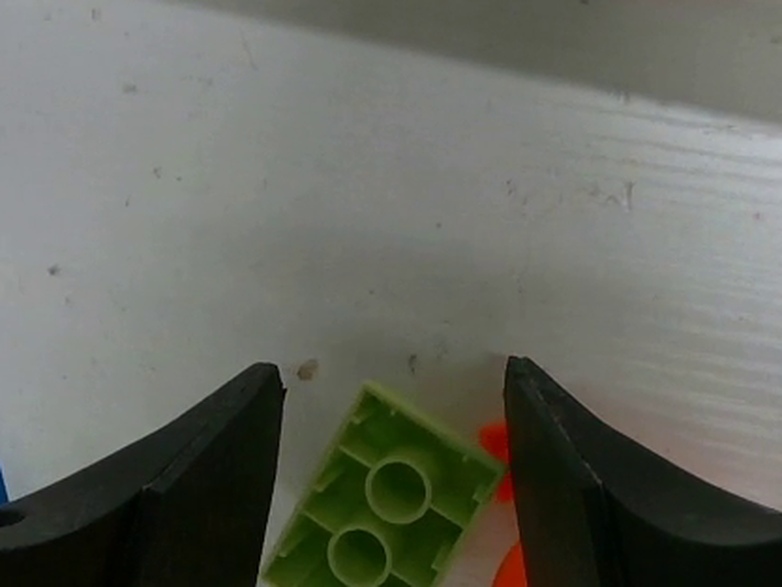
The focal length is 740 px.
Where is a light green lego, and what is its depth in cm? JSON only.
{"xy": [400, 490], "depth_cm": 14.2}
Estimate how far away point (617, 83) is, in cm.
14.8
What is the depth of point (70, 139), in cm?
17.9
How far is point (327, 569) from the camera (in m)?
0.141
